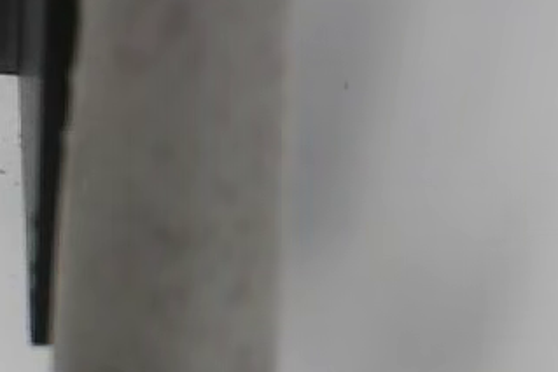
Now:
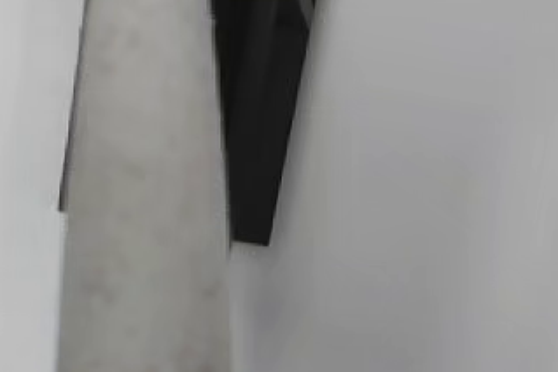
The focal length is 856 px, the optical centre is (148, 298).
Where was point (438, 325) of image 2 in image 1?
[496, 187]
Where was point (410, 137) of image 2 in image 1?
out of view
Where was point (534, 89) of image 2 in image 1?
out of view
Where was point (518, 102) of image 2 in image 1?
out of view
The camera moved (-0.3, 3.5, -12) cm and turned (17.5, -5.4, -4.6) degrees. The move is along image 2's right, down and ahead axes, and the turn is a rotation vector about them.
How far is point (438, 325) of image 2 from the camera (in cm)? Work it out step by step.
Match in image 1: (496, 187)
Lens distortion: small
Corrected for the turn = (496, 187) rotated by (-17.5, 5.4, 4.6) degrees = (597, 485)
Shift in y = 485 - 325 = 160 px
Pixels from centre = 485 - 298 = 187 px
Depth = (focal length * move down - pixels from centre * move ahead) / shift = (856 * 3.5 - 187 * (-12)) / 160 = (2996 - (-2244)) / 160 = 5240 / 160 = 32.8 cm
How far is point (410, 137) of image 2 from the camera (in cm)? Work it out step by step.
Match in image 1: out of view, so can't triangulate
Depth ≈ 31.0 cm
